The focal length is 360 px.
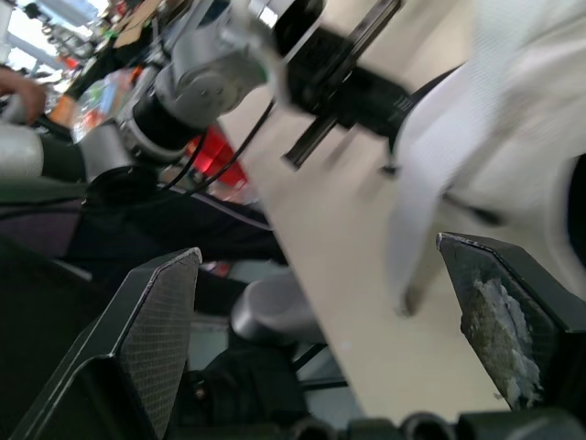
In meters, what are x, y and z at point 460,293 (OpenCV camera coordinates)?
(0.044, 0.019, 0.093)

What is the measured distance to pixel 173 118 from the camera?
11.68 inches

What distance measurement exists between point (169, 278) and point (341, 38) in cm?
18.5

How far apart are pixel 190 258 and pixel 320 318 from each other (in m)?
0.17

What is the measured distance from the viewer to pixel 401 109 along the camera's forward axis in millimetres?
201

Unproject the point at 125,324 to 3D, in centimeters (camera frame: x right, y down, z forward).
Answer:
(-3.0, 1.9, 6.4)

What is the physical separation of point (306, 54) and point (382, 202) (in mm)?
105

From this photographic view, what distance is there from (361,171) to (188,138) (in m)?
0.16

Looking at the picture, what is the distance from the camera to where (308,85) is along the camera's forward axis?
0.716 feet

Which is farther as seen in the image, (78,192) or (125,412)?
(78,192)

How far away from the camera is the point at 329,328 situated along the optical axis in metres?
0.24

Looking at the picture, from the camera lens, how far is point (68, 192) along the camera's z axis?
0.32m

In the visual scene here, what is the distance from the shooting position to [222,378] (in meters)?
0.35

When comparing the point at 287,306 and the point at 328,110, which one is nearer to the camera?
the point at 328,110

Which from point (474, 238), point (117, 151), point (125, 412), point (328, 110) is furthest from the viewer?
point (117, 151)

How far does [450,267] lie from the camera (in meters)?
0.10

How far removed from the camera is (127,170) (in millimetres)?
323
